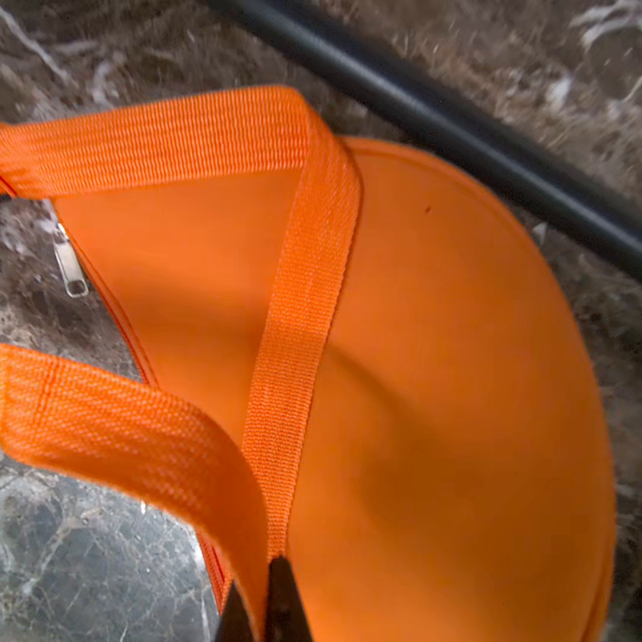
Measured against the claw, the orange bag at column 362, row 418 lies right.
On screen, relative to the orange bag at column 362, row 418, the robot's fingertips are lower.
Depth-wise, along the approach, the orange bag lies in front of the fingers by 6.4 cm.
